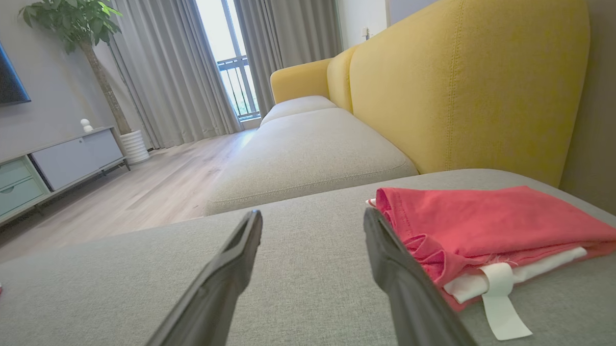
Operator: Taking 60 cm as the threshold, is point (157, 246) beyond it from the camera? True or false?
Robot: false
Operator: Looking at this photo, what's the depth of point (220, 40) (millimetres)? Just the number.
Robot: 3519
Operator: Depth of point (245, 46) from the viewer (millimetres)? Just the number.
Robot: 3394
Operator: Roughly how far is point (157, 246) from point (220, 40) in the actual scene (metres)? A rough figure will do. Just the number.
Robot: 3.79
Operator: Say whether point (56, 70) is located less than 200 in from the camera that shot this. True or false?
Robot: true
